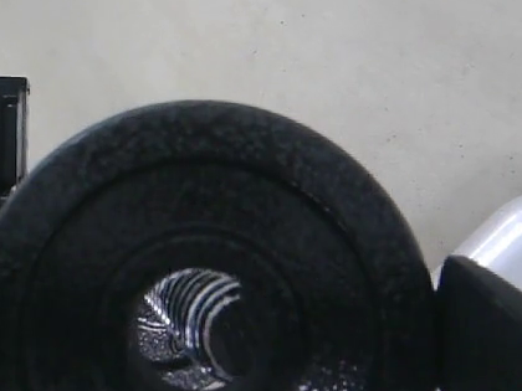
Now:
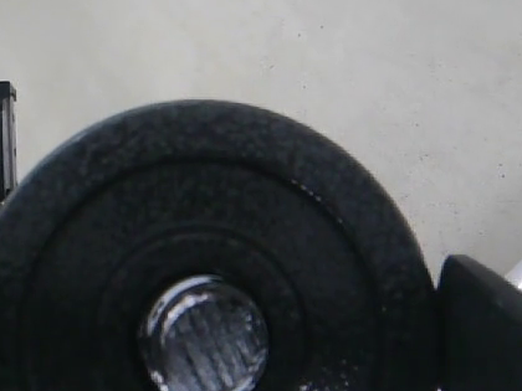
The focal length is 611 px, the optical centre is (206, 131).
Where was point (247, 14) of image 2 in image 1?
[234, 2]
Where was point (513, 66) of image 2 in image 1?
[476, 56]
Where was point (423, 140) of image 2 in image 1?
[391, 123]
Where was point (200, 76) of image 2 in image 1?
[187, 60]
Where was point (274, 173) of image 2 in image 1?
moved
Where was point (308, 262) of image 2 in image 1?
moved
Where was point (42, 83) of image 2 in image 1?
[34, 65]
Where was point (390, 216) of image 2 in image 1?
on the gripper
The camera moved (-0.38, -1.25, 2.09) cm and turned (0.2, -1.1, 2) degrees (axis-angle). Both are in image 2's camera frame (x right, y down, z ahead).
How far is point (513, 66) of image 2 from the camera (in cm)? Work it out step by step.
Match in image 1: (476, 56)
Lens distortion: small
Without the rotation = (476, 56) rotated by (-0.2, 1.1, -2) degrees = (487, 48)
Disparity in x = 487 − 513 = -26 px
Pixels from centre = 487 − 206 = 281 px
Depth = (focal length × move right − pixels from centre × move ahead) / disparity = (611 × (-0.38) − 281 × 2.09) / (-26) = (-232.18 − 587.29) / (-26) = -819.47 / (-26) = 31.5 cm
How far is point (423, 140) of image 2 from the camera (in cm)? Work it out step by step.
Match in image 1: (391, 123)
Lens distortion: small
Without the rotation = (391, 123) rotated by (-0.2, 1.1, -2) degrees = (404, 118)
Disparity in y = 118 − 140 = -22 px
Pixels from centre = 118 − 131 = -13 px
Depth = (focal length × move down − pixels from centre × move ahead) / disparity = (611 × (-1.25) − (-13) × 2.09) / (-22) = (-763.75 − (-27.17)) / (-22) = -736.58 / (-22) = 33.5 cm
